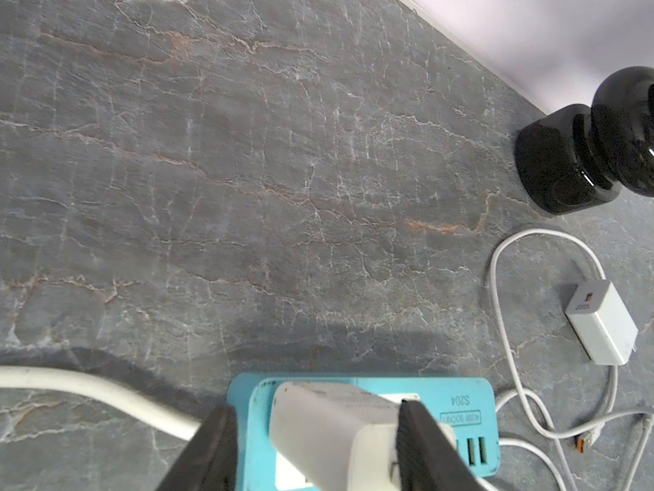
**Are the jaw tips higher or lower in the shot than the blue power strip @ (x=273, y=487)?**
Higher

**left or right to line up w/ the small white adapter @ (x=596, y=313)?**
Right

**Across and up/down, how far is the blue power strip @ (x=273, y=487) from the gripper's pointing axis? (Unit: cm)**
Left: 1.5 centimeters and down: 8.3 centimeters

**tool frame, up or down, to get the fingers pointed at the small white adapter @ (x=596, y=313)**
Down

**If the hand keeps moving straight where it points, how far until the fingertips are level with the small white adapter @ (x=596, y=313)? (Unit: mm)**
Roughly 189 millimeters

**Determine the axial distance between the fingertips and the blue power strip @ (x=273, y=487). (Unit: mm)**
Roughly 31 millimeters

